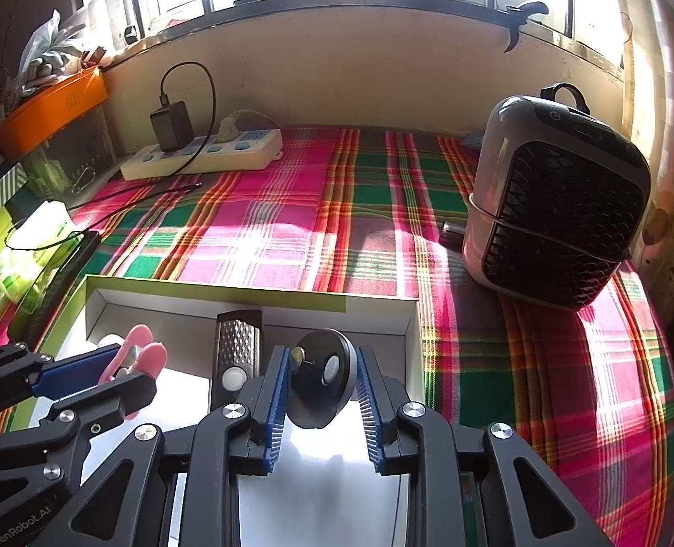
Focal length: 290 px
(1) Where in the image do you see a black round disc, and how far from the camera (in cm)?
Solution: (319, 378), 10.6 centimetres
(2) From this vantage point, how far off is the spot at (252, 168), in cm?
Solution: Along the camera's viewing axis, the spot at (252, 168) is 32.4 centimetres out.
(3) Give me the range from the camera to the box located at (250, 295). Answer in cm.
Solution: The distance between the lens and the box located at (250, 295) is 15.9 centimetres.
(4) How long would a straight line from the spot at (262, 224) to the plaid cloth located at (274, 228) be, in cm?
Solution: Measured point to point, the spot at (262, 224) and the plaid cloth located at (274, 228) are 1.3 centimetres apart.
